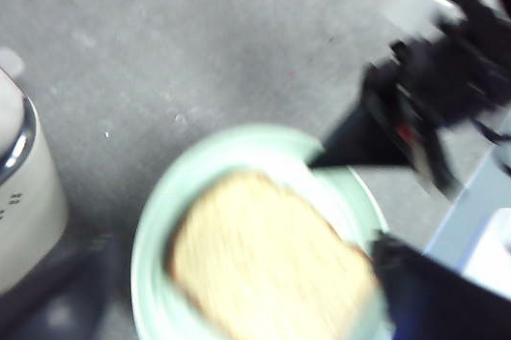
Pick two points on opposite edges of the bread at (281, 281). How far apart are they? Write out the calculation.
Physical size ≈ 12.0 cm
Edges: (192, 206), (348, 338)
Size in the image = √((348 − 192)² + (338 − 206)²) = 204 px
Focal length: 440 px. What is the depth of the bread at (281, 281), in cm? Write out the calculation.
Depth = focal length × physical size / size in the image = 440 × 12.0 / 204 = 25.9 cm
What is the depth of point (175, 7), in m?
0.550
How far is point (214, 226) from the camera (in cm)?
26.8
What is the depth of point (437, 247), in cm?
48.5
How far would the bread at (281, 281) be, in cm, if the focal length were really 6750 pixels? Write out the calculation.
Depth = focal length × physical size / size in the image = 6750 × 12.0 / 204 = 397.1 cm
